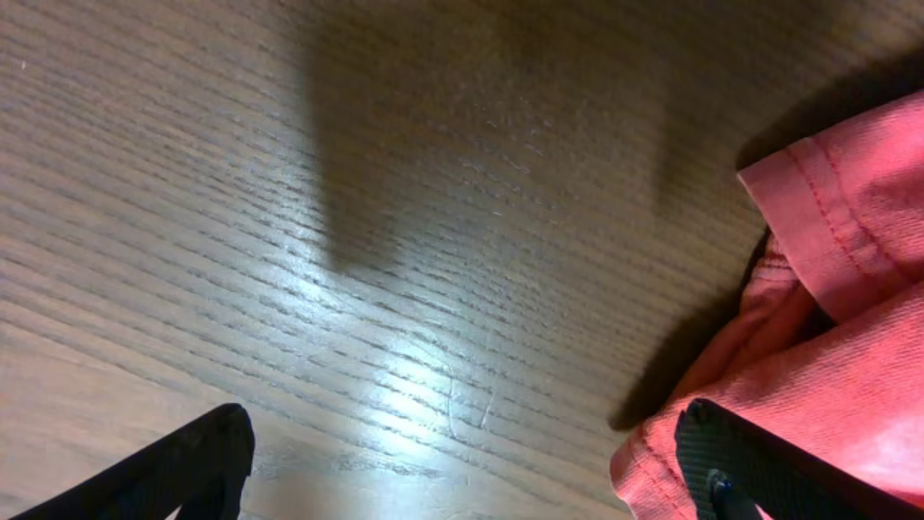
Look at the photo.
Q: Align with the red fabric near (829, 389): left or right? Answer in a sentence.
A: Relative to my fingers, the red fabric near (829, 389) is on my right.
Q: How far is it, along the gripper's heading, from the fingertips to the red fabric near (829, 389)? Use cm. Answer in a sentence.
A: Counting only the direction the gripper points, the red fabric near (829, 389) is ahead of the jaw tips by 1.6 centimetres.
